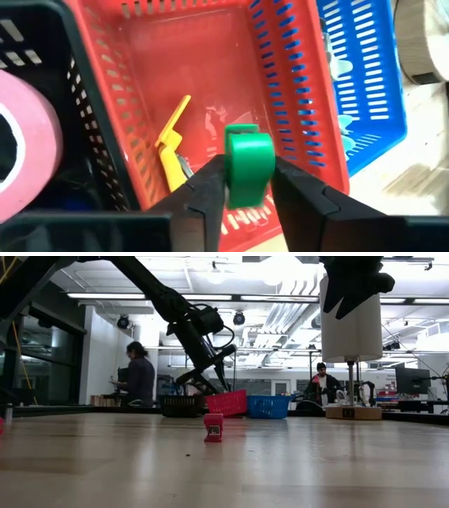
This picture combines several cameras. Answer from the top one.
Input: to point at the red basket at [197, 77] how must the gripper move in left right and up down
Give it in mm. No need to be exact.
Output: 30 mm left, then 34 mm up
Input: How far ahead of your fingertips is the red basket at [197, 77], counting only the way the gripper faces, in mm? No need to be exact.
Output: ~65 mm
